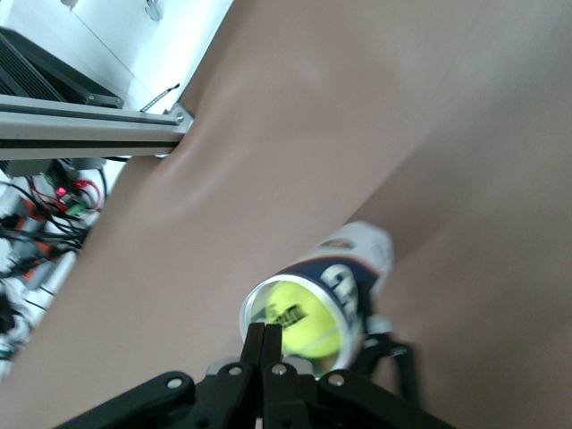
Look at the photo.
1. What's the spatial distance between the can at column 353, row 269 and the ball at column 304, row 326 in cm?
6.6
2. Given the can at column 353, row 269 and the point at column 305, row 290, return the one farther from the camera.
can at column 353, row 269
3. How far back from the lens is the ball at column 304, row 326 in cm?
19.8
